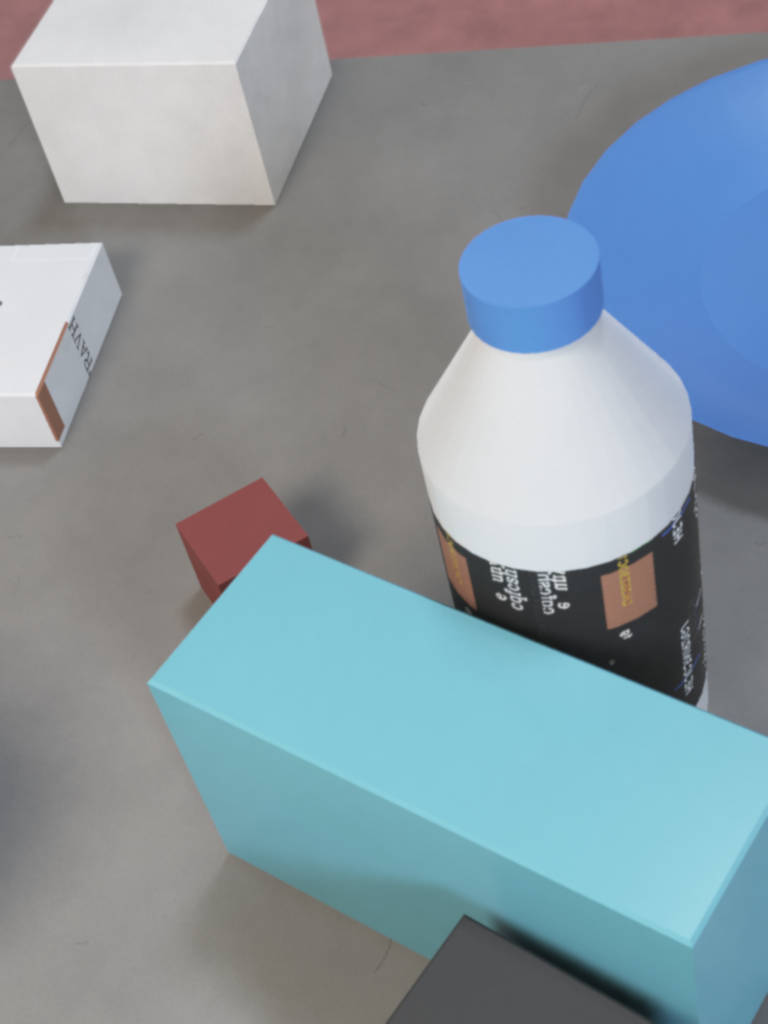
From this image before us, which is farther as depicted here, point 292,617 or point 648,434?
point 292,617

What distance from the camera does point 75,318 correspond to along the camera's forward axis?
0.590 m

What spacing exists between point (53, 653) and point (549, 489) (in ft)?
0.697

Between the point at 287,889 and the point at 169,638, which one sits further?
the point at 169,638

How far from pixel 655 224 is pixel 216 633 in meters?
0.262

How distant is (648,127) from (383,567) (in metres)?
0.204

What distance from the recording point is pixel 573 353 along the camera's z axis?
14.09 inches

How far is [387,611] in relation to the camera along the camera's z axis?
40.0 cm

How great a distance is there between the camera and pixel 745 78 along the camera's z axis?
615mm

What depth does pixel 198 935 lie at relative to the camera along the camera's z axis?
1.455 ft

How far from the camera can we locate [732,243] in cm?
58.3

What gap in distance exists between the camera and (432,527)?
525mm

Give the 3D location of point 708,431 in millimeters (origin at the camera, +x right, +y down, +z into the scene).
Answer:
(104, -26, 532)

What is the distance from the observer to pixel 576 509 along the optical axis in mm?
367

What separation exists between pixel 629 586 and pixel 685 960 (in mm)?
90

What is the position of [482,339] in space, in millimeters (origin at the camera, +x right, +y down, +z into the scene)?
(21, -37, 358)

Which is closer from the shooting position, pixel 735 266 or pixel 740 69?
pixel 735 266
